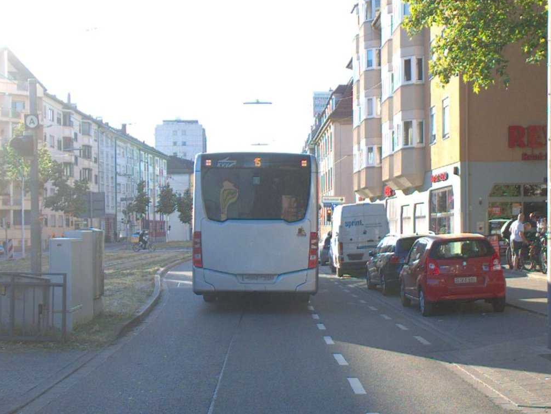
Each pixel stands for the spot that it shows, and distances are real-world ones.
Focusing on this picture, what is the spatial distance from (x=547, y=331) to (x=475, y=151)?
21839mm

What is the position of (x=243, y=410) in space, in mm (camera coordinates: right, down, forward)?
(-289, 1717, 7810)

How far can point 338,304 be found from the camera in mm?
19707

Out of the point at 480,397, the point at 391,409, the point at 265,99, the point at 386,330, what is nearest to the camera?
the point at 391,409

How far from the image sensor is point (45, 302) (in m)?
12.0

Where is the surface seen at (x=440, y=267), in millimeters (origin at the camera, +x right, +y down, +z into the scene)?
(3086, 1069, 16598)

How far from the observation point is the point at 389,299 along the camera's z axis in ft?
69.0

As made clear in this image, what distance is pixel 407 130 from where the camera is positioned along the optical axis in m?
42.5

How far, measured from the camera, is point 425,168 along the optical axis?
40971 millimetres

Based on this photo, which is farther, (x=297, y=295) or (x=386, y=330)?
(x=297, y=295)

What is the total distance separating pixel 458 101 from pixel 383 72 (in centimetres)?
1252

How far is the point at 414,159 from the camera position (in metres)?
41.1

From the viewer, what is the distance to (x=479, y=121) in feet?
113

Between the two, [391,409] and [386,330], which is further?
[386,330]

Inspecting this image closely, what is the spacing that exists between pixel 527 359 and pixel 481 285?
6071mm

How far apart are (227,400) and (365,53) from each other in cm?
4749

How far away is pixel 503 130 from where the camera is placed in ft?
113

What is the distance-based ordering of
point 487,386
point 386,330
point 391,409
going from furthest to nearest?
1. point 386,330
2. point 487,386
3. point 391,409

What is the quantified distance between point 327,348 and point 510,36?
14.2m

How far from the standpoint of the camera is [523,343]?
1204 centimetres

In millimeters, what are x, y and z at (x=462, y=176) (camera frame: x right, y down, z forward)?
(7233, -1144, 34407)

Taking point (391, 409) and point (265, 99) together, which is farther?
point (265, 99)

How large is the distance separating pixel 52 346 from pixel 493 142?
1016 inches
